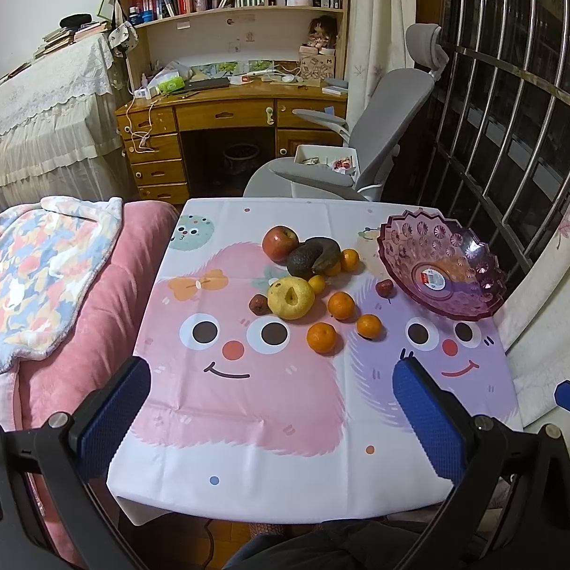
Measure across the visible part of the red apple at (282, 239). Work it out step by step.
Real size ≈ 6.5 cm
Edges: (267, 255), (291, 230)
Size in the image = sqrt((291 - 267)^2 + (255 - 230)^2) = 35 px
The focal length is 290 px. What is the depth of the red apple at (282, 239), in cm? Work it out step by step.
Depth = focal length * real size / size in the image = 290 * 6.5 / 35 = 53.9 cm
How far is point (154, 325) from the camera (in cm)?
46.7
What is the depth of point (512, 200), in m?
0.502
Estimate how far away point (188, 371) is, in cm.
41.4
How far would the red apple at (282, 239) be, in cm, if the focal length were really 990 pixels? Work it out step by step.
Depth = focal length * real size / size in the image = 990 * 6.5 / 35 = 183.9 cm
